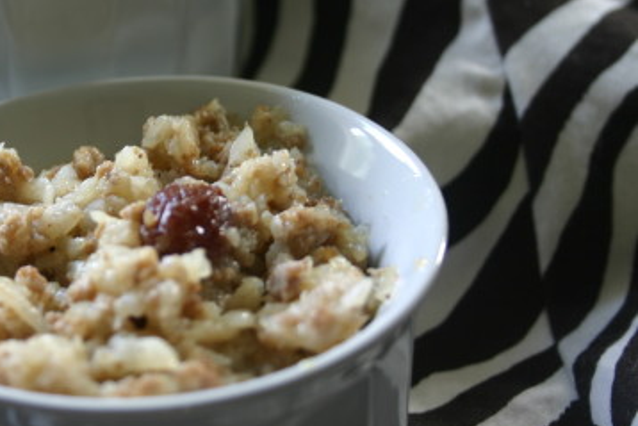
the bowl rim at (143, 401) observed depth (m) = 0.268
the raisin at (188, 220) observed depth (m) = 0.299
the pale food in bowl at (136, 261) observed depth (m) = 0.288
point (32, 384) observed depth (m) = 0.276
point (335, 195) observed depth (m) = 0.329
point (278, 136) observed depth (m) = 0.336
